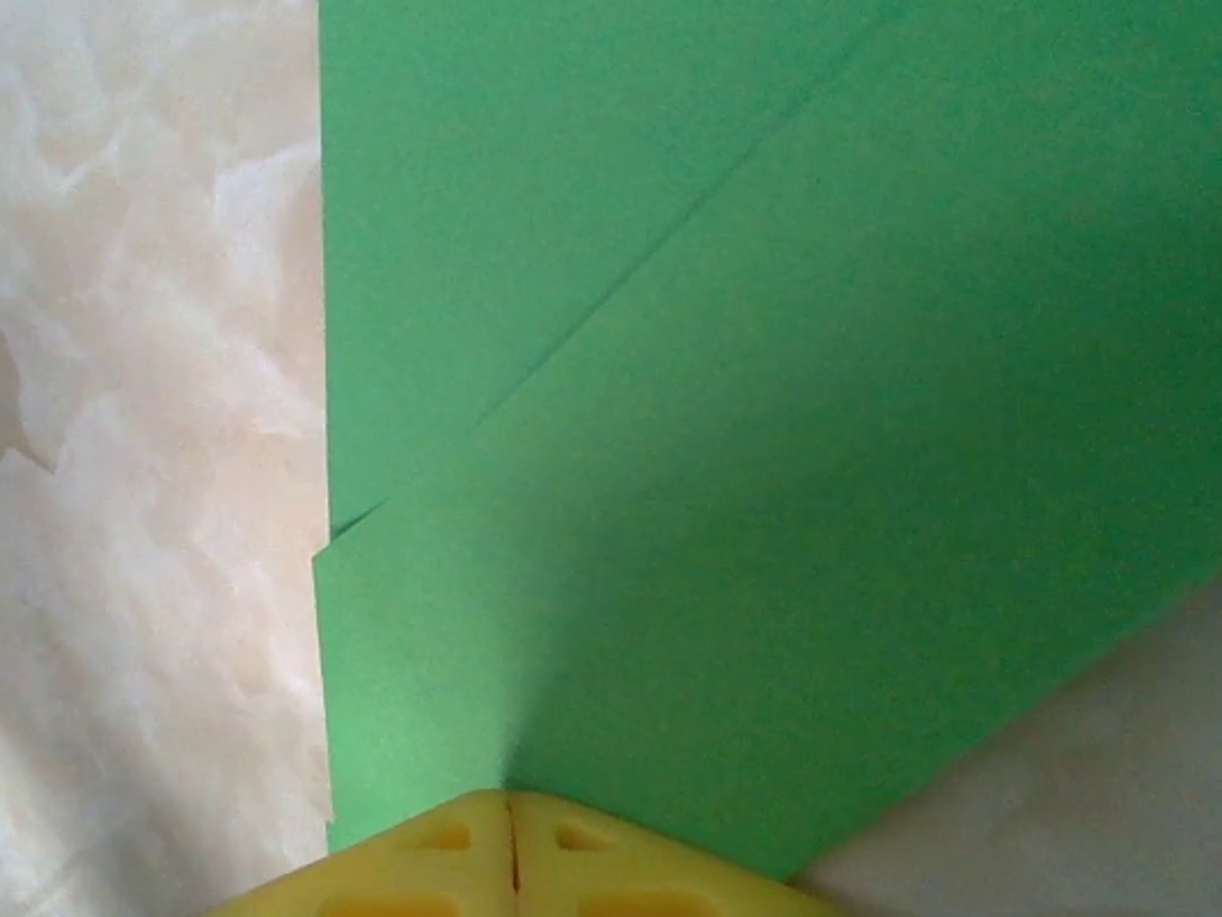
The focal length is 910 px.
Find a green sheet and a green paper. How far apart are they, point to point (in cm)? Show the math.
Green sheet: at (893, 441), depth ≈ 5.6 cm
Green paper: at (537, 104), depth ≈ 6.5 cm
Difference in the image plane ≈ 3.3 cm
Depth difference = 6.5 - 5.6 = 0.9 cm
Total distance = √(difference in the image plane² + depth difference²) = √(3.3² + 0.9²) = 3.4 cm
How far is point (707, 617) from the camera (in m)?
0.070
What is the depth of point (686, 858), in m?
0.075
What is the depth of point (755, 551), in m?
0.065
